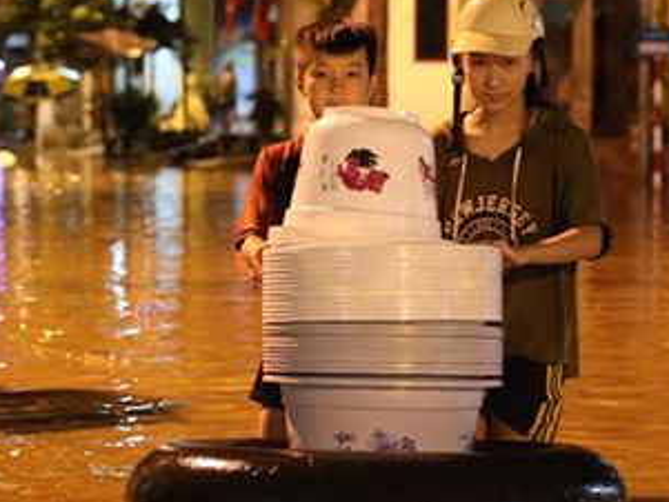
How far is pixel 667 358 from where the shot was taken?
1289cm

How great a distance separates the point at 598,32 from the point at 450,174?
38.1m

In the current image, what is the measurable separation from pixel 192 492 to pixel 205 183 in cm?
3152

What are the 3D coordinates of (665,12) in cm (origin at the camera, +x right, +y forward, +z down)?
(565, 4326, -408)

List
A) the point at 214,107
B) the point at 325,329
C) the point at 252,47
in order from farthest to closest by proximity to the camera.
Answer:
the point at 252,47 > the point at 214,107 > the point at 325,329

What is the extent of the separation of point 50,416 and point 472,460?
3.87 m

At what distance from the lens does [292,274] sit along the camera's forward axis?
6772 mm

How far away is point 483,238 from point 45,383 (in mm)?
4841

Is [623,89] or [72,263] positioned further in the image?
[623,89]

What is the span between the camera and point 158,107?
2333 inches

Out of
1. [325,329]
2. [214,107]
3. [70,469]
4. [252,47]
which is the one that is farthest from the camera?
[252,47]

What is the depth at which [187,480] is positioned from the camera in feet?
23.3

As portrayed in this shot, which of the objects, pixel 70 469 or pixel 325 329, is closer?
pixel 325 329

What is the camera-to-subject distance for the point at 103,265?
773 inches

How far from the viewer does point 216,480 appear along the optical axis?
7.06m

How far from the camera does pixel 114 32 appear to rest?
183 ft

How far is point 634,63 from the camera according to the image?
43492mm

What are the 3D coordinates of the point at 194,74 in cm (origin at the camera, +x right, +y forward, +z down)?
(-353, 6365, -445)

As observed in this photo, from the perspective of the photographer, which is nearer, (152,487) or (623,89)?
(152,487)

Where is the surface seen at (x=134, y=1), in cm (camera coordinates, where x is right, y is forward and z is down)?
(-493, 6227, -617)

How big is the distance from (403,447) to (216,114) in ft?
169

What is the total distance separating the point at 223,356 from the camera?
509 inches

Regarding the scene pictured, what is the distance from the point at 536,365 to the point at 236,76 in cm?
6069
